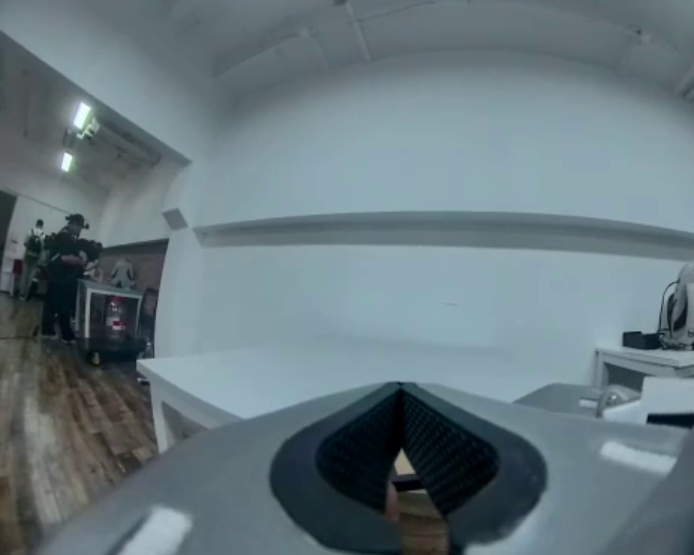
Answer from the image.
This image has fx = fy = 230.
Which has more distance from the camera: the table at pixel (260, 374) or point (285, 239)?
Point (285, 239), by depth.
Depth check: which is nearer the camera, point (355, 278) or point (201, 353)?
The closer one is point (355, 278).
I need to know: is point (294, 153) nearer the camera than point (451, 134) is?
No.
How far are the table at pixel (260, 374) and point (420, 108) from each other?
Estimated: 1.6m.
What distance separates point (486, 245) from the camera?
1.1m from the camera.
